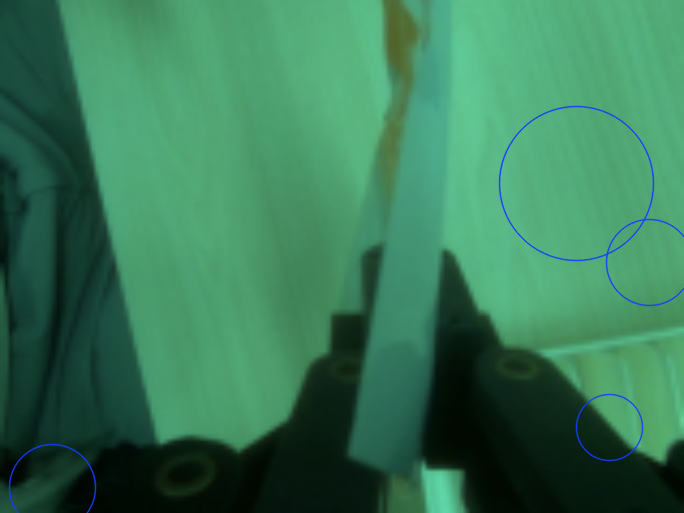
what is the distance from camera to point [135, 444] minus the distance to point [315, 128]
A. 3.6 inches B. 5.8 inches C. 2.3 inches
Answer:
A
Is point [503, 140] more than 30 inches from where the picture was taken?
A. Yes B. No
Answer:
B
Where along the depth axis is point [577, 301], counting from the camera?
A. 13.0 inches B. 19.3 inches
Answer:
A
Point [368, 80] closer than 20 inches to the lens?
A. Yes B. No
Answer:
A
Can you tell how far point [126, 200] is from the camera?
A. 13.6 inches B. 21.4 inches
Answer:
A
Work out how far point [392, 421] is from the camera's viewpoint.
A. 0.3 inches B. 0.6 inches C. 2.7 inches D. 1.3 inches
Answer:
C
